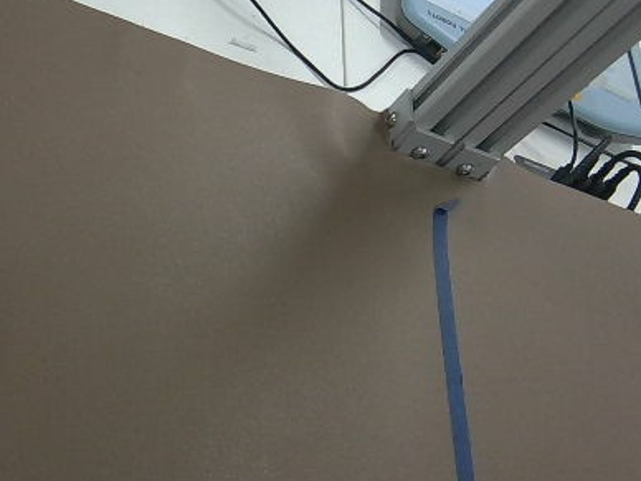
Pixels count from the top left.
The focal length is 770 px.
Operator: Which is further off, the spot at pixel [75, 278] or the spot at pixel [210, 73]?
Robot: spot at pixel [210, 73]
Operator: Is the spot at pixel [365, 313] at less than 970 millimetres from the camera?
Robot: yep
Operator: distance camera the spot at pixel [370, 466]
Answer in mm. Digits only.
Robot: 347
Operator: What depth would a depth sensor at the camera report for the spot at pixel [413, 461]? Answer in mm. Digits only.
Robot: 361
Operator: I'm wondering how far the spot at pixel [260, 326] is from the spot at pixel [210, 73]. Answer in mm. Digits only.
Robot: 151
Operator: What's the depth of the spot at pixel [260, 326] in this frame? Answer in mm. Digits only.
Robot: 354
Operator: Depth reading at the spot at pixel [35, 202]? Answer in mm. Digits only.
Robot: 326
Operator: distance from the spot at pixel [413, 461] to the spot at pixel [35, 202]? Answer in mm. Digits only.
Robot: 206
